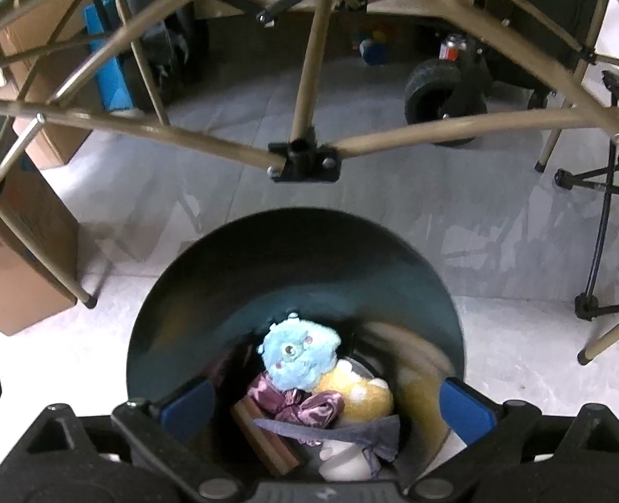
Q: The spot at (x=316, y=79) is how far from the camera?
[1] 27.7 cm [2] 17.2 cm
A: [1]
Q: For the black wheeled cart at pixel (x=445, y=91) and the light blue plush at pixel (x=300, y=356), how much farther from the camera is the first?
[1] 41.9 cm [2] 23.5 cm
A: [2]
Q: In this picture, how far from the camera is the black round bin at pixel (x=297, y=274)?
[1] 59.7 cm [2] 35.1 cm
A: [2]
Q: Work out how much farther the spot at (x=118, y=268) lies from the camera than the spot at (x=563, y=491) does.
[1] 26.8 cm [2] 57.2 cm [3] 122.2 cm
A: [2]
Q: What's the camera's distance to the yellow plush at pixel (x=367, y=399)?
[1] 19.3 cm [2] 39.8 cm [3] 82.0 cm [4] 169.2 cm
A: [2]
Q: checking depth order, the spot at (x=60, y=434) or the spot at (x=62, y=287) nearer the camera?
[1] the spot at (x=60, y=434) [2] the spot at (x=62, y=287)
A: [1]
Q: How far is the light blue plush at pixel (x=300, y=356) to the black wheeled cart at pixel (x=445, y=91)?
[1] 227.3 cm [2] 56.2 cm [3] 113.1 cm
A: [2]
